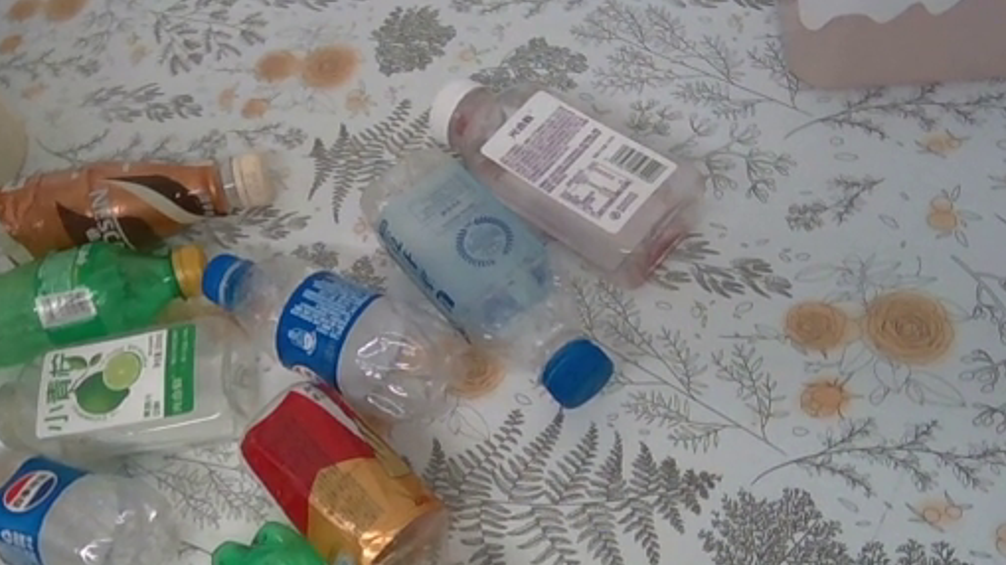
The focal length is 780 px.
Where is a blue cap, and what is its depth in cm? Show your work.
Position in the image: (578, 370)
Endpoints: (552, 396), (600, 349)
Size in pixels = sqrt((600 - 552)^2 + (396 - 349)^2) = 67 px
True size: about 3.1 cm
Depth = focal length * true size / size in pixels = 780 * 3.1 / 67 = 36.1 cm
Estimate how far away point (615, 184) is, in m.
0.399
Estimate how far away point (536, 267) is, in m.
0.379
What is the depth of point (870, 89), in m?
0.434
